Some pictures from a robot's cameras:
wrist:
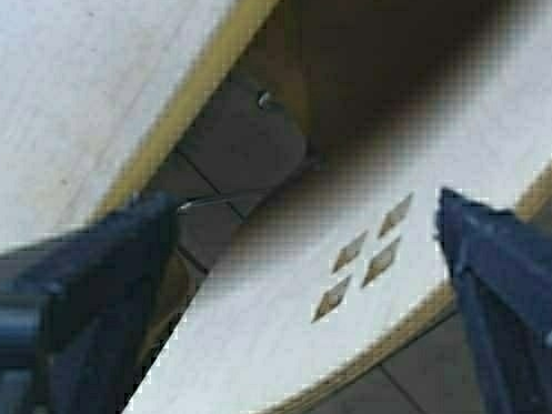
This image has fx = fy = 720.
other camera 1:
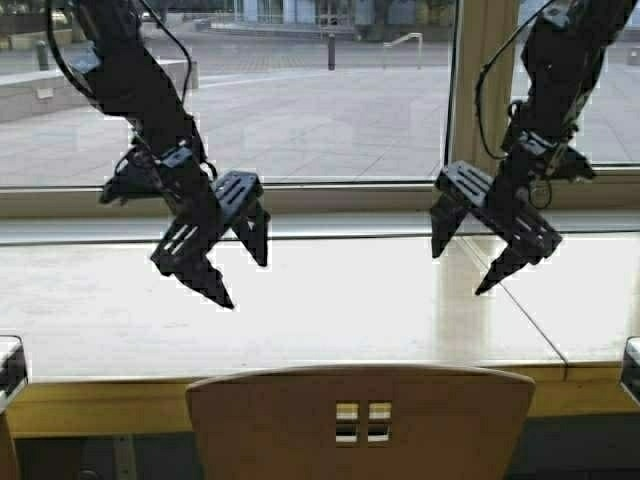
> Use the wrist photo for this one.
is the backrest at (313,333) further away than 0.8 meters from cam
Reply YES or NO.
NO.
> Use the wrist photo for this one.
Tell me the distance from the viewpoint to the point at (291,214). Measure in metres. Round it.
0.6 meters.
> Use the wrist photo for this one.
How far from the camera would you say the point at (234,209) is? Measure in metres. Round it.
1.3 meters.
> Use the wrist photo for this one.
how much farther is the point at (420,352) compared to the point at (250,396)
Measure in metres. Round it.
0.9 meters.
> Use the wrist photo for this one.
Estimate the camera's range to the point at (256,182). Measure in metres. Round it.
1.3 meters.
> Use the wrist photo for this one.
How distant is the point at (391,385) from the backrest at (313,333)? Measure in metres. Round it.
1.1 meters.
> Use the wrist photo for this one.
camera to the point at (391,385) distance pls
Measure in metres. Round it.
1.3 meters.
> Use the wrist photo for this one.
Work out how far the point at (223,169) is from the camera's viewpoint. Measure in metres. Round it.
1.3 meters.
